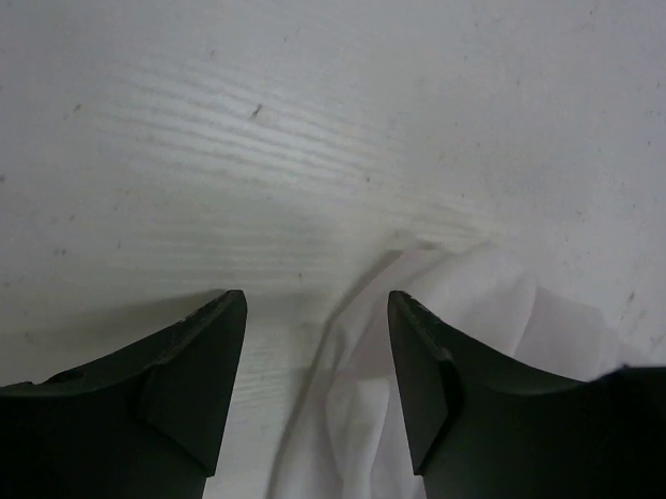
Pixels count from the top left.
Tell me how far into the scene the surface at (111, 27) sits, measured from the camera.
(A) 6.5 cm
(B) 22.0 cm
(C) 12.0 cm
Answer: C
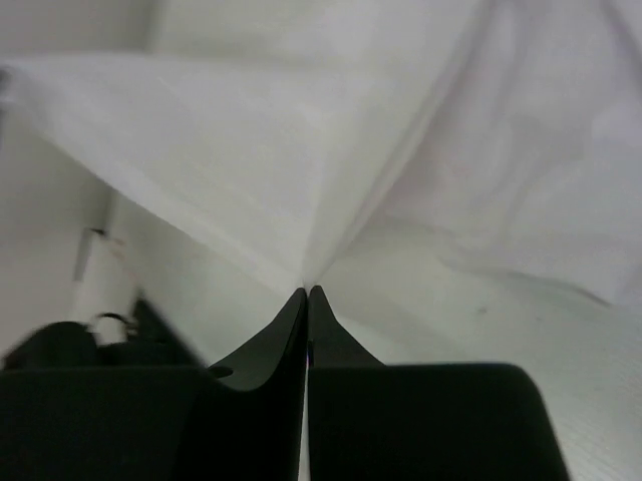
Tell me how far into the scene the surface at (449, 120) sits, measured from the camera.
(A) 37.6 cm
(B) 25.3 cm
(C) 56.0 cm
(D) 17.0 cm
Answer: B
